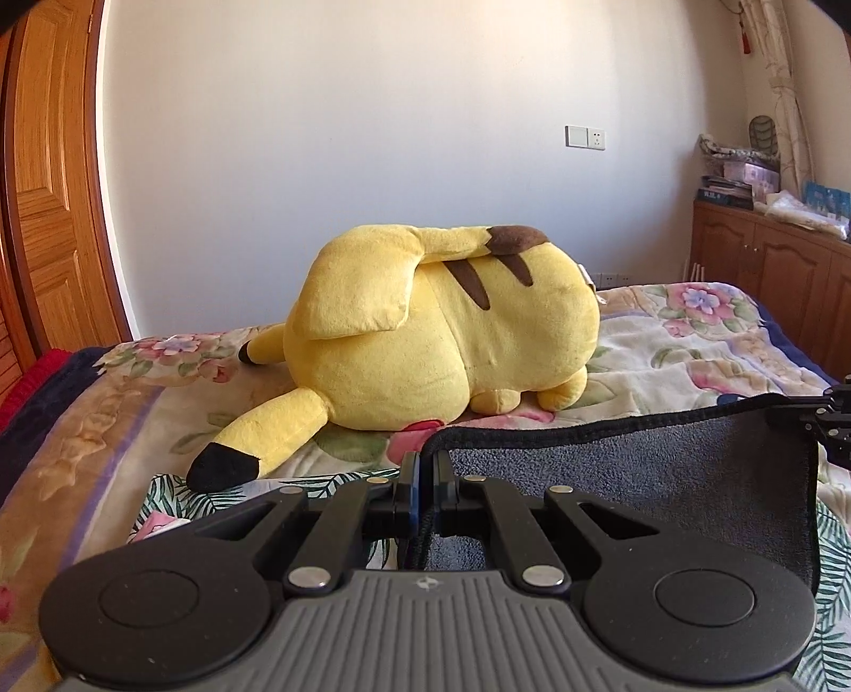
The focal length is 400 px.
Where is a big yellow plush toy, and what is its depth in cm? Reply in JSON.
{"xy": [409, 325], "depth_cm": 40.2}
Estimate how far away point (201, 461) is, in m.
0.316
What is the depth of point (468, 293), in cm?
42.7
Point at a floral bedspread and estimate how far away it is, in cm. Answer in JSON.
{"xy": [678, 347], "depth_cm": 57.8}
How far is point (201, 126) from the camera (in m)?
1.035
